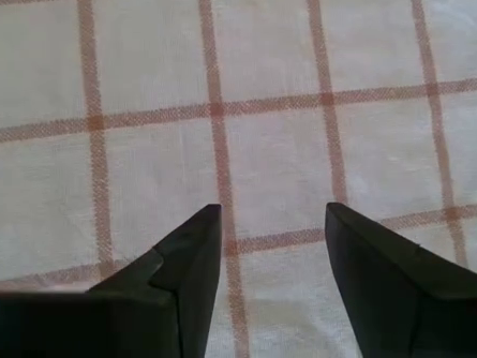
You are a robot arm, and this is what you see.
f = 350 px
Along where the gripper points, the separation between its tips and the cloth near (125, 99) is 2.6 inches.
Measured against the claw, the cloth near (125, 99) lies left.
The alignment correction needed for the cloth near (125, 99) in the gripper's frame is 2.5 inches to the left and 1.1 inches up.
